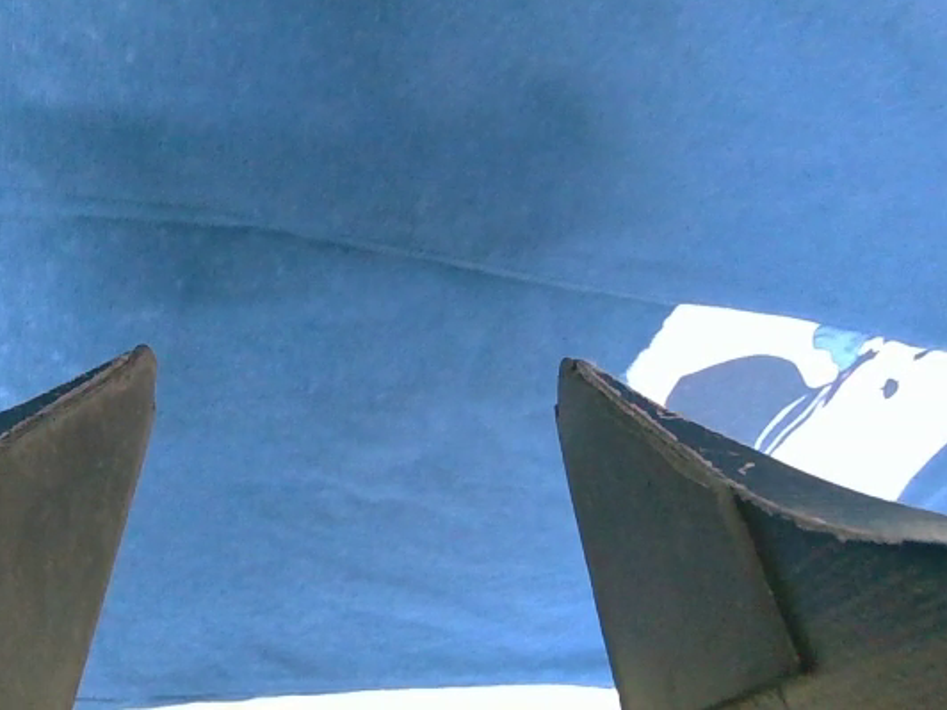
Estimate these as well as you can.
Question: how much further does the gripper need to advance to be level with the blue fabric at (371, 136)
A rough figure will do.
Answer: roughly 0.06 metres

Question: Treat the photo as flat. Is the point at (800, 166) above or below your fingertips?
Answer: above

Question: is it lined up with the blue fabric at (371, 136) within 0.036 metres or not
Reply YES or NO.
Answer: YES

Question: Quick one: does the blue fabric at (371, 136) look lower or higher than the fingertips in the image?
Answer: higher

